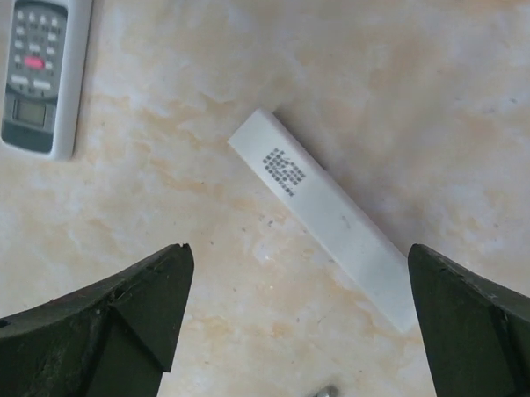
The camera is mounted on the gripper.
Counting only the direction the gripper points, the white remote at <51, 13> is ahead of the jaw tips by 7 in.
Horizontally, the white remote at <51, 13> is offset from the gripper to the left.
